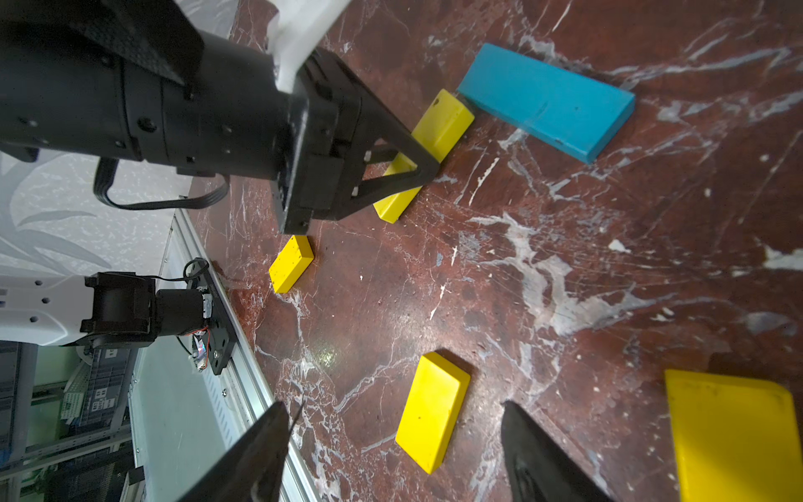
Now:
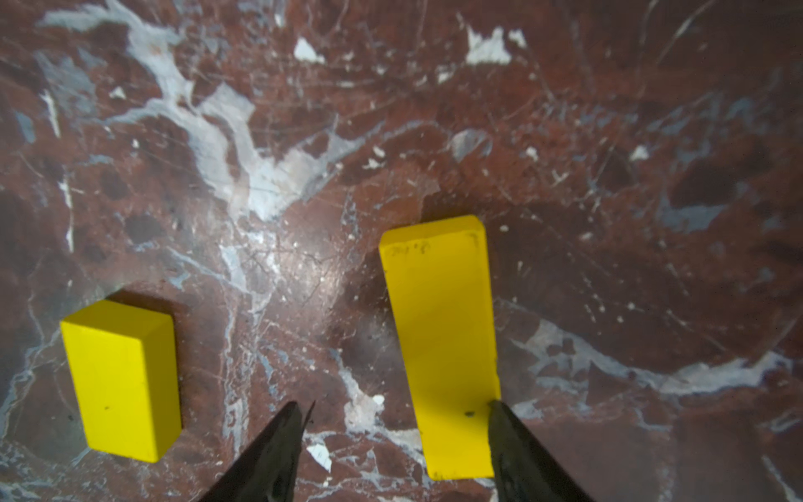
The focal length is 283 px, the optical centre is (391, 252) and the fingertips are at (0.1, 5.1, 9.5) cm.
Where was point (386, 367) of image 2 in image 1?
[647, 494]
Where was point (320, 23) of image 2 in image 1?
[632, 233]
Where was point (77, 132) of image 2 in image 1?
[462, 265]
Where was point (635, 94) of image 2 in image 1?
out of view
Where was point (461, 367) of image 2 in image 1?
out of view
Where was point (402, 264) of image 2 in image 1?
[692, 397]
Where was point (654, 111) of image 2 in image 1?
out of view
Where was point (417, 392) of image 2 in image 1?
out of view
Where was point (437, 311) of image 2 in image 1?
[729, 452]
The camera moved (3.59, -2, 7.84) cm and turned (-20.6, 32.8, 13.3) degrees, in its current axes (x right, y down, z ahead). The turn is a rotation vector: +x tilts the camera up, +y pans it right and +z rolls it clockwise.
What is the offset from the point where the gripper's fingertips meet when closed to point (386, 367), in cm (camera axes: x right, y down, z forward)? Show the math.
Same point in image 1: (647, 494)
Lens distortion: small, but non-square pixels can throw off triangulation
Depth ≈ 11.3 cm
Right of the camera ≈ -0.2 cm
Down from the camera ≈ 4.3 cm
From the fingertips = (right, down, depth) − fingertips = (-0.2, 4.3, 11.3) − (0.1, 5.1, 9.5) = (-0.3, -0.8, 1.8) cm
Would the fingertips close on that exact spot? no
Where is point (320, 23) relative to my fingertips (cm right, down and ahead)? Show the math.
Same point in image 1: (632, 233)
Lens distortion: small
With the camera's turn undone = (632, 233) rotated by (20.6, -32.8, -13.3) degrees = (421, 108)
Shift in x = 421 − 320 = 101 px
Pixels from centre = 421 − 391 = 30 px
Depth = (focal length × move right − pixels from centre × move ahead) ÷ shift = (283 × 3.59 − 30 × 7.84) ÷ 101 = (1015.97 − 235.2) ÷ 101 = 780.77 ÷ 101 = 7.7 cm
Right of the camera ≈ -1.9 cm
Down from the camera ≈ -5.8 cm
From the fingertips = (right, down, depth) − fingertips = (-1.9, -5.8, 7.7) − (0.1, 5.1, 9.5) = (-2.0, -10.9, -1.8) cm
Would the fingertips close on that exact spot? no
